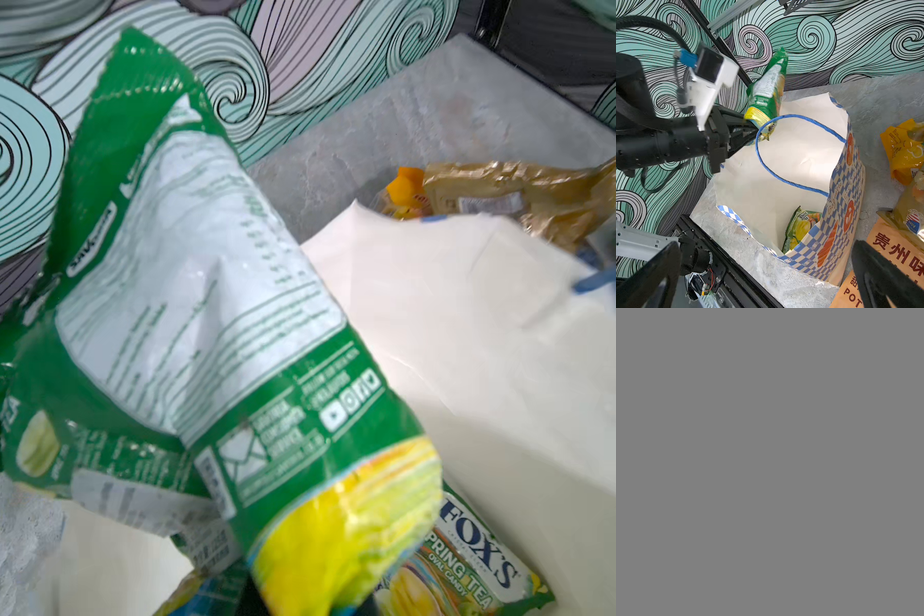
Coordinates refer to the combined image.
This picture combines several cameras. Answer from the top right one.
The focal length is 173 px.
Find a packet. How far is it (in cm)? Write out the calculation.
Pixel: (767, 85)
Edges: (759, 127), (769, 61)
Size in the image = √((769 − 759)² + (127 − 61)²) = 67 px
Physical size ≈ 10.8 cm
Depth = focal length × physical size ÷ size in the image = 173 × 10.8 ÷ 67 = 27.9 cm
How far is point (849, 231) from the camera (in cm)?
29.9
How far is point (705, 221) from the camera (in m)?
0.720
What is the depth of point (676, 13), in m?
0.720
